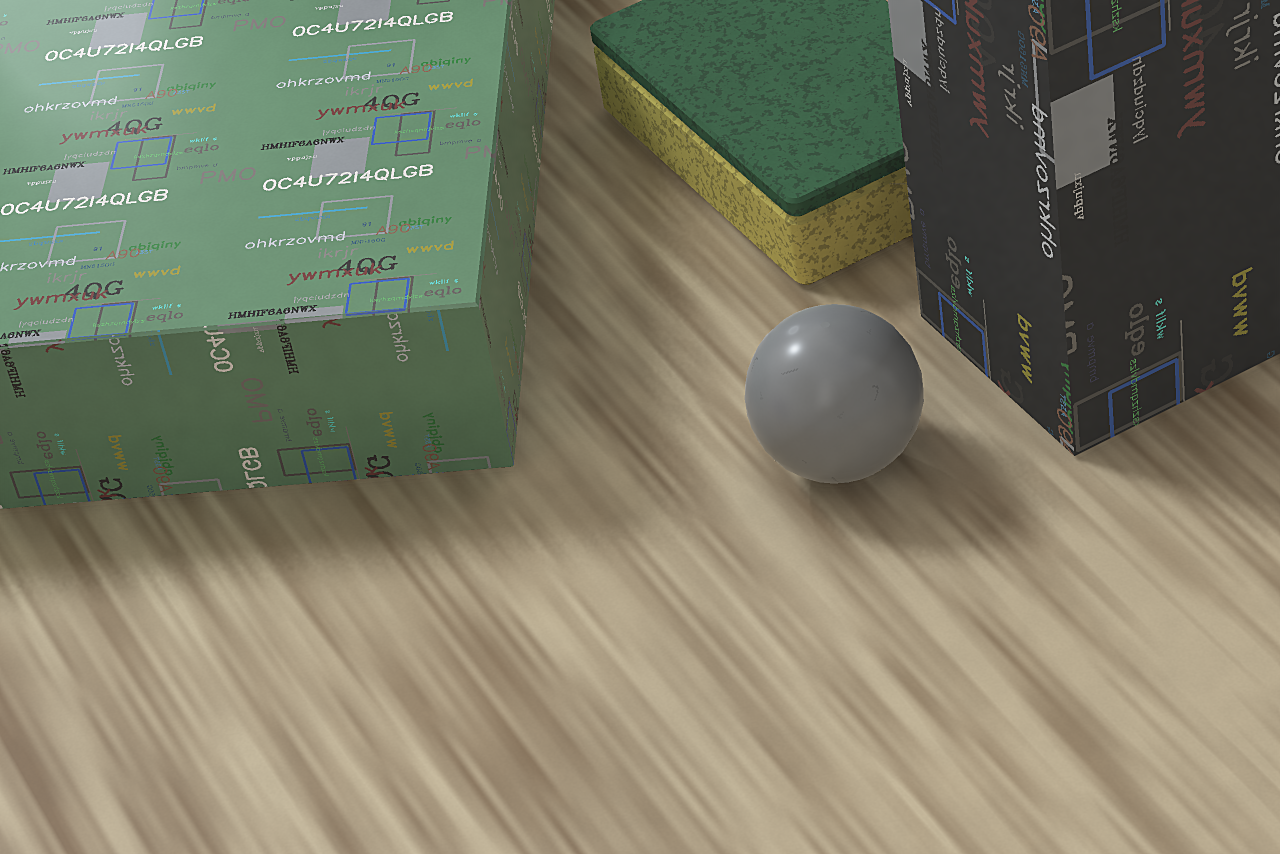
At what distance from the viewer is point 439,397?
0.80 metres

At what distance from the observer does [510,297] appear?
32.79 inches

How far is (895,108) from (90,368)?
220 millimetres

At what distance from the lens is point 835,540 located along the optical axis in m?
0.78

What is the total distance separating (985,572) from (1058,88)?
11.7 centimetres

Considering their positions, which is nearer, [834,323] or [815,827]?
[815,827]

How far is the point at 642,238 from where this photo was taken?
0.88 m

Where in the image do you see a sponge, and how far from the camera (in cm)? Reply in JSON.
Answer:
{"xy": [769, 117], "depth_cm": 86.2}

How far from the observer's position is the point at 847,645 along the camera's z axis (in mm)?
753

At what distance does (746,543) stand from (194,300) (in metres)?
0.15

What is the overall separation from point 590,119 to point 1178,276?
21.2 cm

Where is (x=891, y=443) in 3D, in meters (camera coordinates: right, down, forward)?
(0.059, 0.004, 0.774)

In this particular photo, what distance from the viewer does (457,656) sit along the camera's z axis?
30.22 inches

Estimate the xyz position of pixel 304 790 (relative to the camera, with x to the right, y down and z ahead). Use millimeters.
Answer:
(-76, 82, 742)

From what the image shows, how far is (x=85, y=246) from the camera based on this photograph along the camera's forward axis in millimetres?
820

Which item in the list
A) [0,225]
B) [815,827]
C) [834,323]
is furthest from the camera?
[0,225]

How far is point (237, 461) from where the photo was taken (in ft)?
2.68

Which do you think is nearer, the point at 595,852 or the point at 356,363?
the point at 595,852
